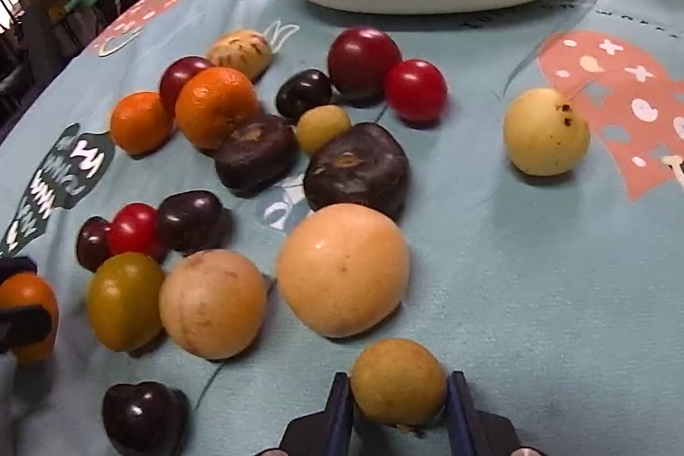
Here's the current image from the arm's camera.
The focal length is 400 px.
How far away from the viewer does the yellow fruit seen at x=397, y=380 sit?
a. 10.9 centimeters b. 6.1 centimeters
a
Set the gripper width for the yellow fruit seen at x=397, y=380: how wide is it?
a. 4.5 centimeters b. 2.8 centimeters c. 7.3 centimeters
b
